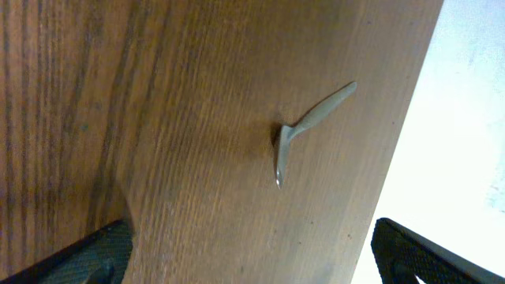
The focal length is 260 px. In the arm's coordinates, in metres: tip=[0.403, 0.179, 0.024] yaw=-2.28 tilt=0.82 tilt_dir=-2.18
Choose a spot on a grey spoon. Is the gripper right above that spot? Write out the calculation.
Grey spoon: at (327, 106)
Going straight down, the gripper lands at: (193, 194)
Error right in the image ≈ 0.115 m
Error up in the image ≈ 0.022 m
Image right, in the arm's axes = (cos(yaw), sin(yaw)) = (cos(-2.28), sin(-2.28)) = (-0.651, -0.759)
Image up, in the arm's axes = (-sin(yaw), cos(yaw)) = (0.759, -0.651)
Move = error right · image right + error up · image up = 0.115 · (-0.651, -0.759) + 0.022 · (0.759, -0.651) = (-0.058, -0.102) m
New position = tip + move = (0.403, 0.179) + (-0.058, -0.102) = (0.345, 0.077) m
Length of the move = √((-0.058)² + (-0.102)²) = 0.117 m
Lined up (within 0.02 m)? 0.117 ≥ 0.02, so no
